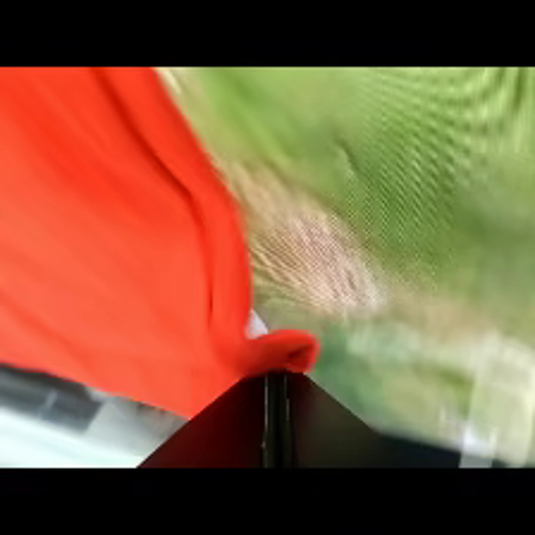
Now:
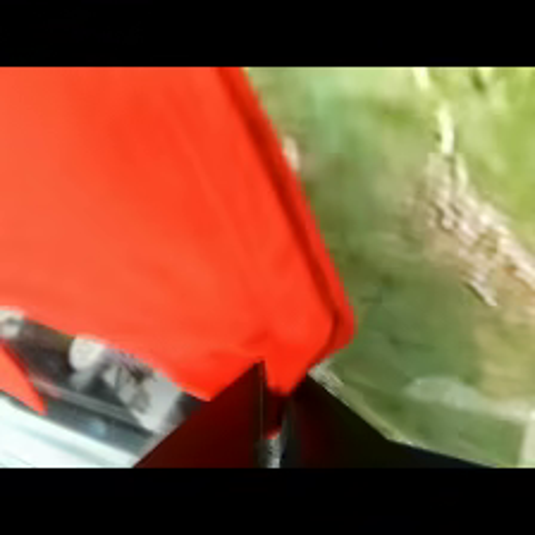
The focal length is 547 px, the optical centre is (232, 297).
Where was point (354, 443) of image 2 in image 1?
on the gripper
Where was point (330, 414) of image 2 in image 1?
on the gripper
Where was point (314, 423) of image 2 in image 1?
on the gripper
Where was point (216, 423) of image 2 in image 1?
on the gripper
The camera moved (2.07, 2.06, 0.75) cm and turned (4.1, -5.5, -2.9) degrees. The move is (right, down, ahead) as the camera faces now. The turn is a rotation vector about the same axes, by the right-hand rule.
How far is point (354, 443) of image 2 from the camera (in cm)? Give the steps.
Same point in image 1: it moves with the camera, so can't triangulate
Estimated depth ~ 10.9 cm
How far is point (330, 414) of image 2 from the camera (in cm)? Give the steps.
Same point in image 1: it moves with the camera, so can't triangulate
Estimated depth ~ 12.3 cm
